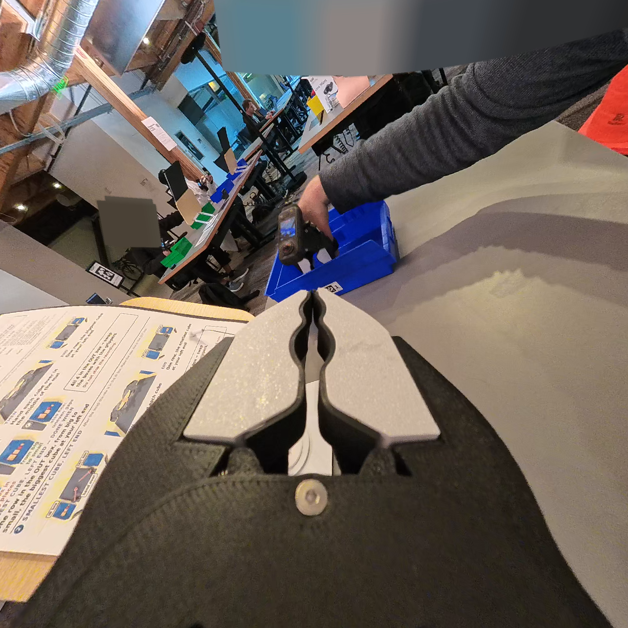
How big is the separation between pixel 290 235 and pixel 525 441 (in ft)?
1.39

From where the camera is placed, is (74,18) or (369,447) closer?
(369,447)

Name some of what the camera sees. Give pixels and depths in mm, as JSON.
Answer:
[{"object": "grey sleeve", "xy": [442, 136], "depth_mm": 401}, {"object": "grey mat", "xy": [509, 357], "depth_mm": 325}, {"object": "printed instruction sheet", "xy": [68, 391], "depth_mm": 324}, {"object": "blue bin", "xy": [360, 268], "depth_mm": 531}]

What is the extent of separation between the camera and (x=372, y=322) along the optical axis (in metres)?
0.10

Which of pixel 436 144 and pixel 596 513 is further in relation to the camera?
pixel 436 144

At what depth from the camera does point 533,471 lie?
0.26 meters

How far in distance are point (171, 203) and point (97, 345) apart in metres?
3.89

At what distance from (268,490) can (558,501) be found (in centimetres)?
32.4

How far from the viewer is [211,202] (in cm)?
319.3

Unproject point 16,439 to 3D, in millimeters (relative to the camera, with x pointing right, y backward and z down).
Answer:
(-322, -286, 136)

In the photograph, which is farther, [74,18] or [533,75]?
[74,18]

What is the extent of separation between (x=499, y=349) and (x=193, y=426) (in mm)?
381

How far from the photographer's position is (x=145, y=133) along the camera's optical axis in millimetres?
3709

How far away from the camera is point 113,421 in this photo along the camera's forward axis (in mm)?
307

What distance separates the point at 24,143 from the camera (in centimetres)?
382.3

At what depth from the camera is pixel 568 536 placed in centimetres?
22.2

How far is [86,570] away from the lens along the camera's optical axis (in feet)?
0.14

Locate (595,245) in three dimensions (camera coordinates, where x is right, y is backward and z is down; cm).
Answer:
(35.9, -33.6, -8.7)
